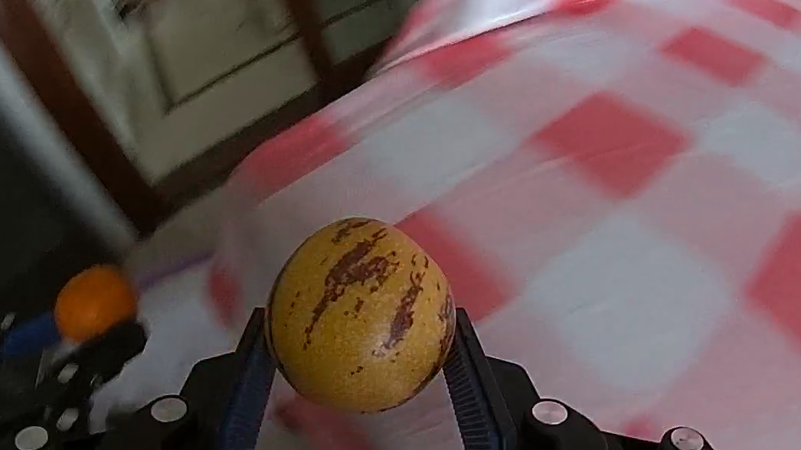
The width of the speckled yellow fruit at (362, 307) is 4.2 centimeters.
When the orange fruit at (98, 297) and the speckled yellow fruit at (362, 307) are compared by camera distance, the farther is the orange fruit.
